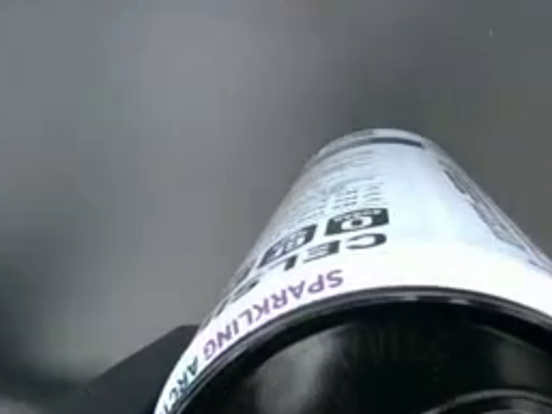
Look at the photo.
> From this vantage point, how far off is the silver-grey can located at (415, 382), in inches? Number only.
2.9
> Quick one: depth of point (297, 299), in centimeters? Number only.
7.5
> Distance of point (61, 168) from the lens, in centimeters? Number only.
32.4
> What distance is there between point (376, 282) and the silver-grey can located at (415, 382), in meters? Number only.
0.012
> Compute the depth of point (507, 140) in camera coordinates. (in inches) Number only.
12.1
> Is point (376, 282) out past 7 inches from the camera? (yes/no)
No.
